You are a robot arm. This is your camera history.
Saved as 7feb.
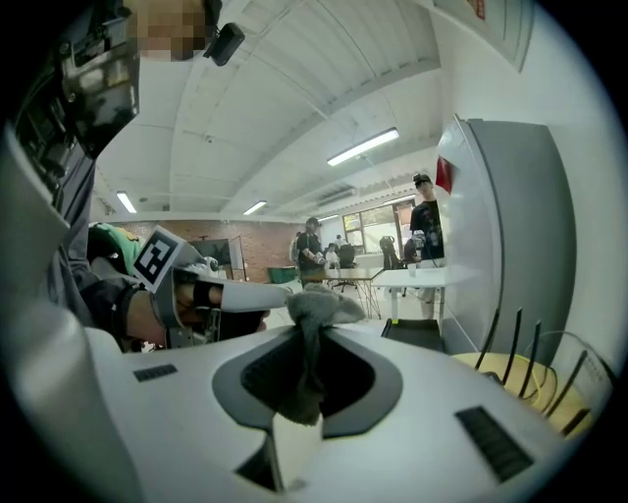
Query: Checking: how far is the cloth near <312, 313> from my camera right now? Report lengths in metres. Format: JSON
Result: {"value_m": 0.10}
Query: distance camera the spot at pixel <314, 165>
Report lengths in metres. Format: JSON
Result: {"value_m": 2.90}
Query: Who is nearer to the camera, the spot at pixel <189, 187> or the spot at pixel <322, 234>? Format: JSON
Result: {"value": "spot at pixel <189, 187>"}
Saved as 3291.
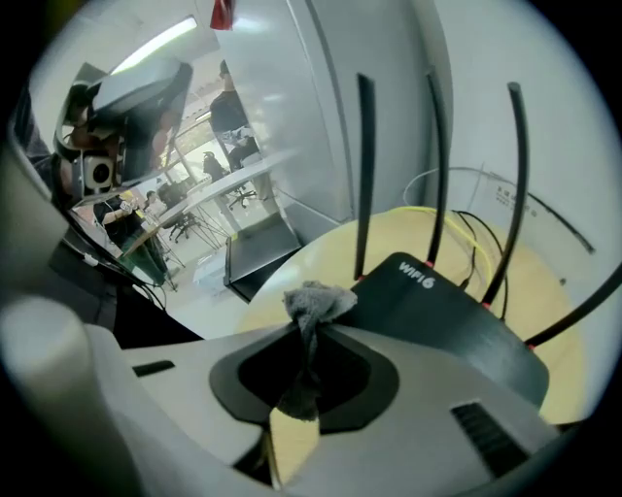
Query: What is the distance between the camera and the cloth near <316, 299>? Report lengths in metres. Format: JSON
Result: {"value_m": 0.10}
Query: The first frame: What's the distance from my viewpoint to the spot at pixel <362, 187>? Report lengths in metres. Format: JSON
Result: {"value_m": 4.18}
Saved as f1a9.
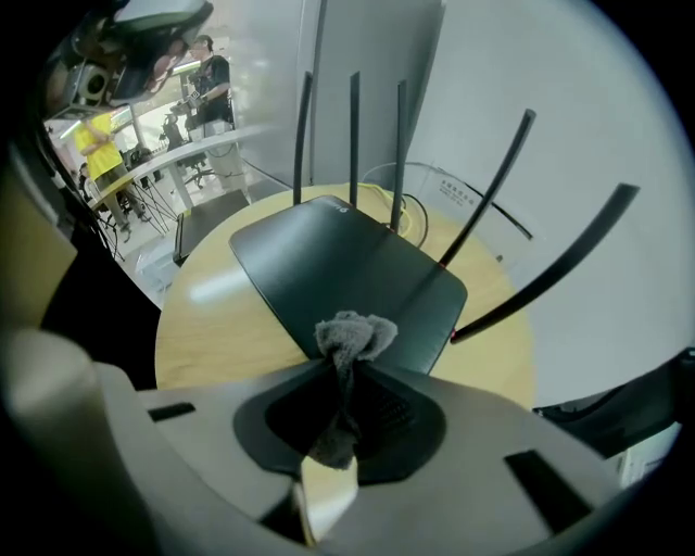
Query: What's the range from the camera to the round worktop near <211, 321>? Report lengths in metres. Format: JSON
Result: {"value_m": 0.15}
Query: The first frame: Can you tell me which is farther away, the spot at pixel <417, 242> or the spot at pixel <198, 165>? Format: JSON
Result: {"value": "spot at pixel <198, 165>"}
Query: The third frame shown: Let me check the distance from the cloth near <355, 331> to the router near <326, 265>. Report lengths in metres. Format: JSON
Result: {"value_m": 0.08}
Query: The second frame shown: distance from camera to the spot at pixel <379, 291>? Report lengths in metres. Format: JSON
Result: {"value_m": 0.14}
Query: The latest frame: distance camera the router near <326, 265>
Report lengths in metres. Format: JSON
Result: {"value_m": 0.16}
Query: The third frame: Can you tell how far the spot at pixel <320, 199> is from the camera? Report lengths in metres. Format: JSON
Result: {"value_m": 0.24}
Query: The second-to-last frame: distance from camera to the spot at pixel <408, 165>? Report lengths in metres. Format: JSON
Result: {"value_m": 0.41}
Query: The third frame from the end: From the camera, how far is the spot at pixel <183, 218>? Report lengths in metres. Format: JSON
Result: {"value_m": 3.42}
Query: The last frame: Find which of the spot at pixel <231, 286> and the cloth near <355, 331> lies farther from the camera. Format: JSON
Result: {"value": "spot at pixel <231, 286>"}
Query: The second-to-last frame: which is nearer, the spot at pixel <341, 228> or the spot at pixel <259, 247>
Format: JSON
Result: {"value": "spot at pixel <341, 228>"}
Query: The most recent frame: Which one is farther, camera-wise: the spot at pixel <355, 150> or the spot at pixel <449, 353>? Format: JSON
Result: {"value": "spot at pixel <355, 150>"}
